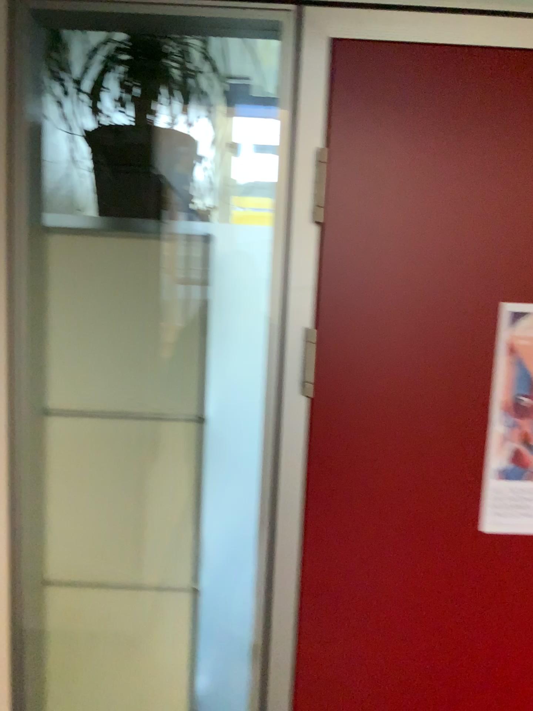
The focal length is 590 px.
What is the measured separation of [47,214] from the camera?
3.76 ft

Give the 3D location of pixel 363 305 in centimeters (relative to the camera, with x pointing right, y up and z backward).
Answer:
(17, 7, -103)

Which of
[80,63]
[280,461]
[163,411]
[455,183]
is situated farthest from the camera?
[80,63]

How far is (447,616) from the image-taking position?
1.09m

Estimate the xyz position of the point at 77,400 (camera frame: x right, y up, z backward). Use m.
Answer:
(-0.37, -0.10, -1.15)

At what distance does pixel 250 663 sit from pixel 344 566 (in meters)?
0.28

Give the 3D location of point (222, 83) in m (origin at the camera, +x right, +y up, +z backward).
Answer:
(-0.10, 0.58, -1.29)

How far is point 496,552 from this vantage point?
1076mm

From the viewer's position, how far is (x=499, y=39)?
0.98 m

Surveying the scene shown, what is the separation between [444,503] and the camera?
107cm

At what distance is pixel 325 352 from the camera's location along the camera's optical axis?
1.04m

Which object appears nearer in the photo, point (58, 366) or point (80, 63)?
point (58, 366)

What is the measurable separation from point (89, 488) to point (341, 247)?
2.25 ft

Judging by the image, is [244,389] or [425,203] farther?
[244,389]

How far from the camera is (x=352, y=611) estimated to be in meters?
1.09

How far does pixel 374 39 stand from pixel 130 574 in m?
1.10

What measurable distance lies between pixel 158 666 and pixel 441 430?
2.49 ft

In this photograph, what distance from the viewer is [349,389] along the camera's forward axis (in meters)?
1.05

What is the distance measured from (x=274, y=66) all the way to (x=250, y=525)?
33.8 inches

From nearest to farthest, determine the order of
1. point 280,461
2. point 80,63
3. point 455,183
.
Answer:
point 455,183, point 280,461, point 80,63

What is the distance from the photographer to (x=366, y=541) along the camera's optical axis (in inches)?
42.3

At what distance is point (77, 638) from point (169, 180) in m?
0.97

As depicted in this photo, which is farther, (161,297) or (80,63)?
(80,63)
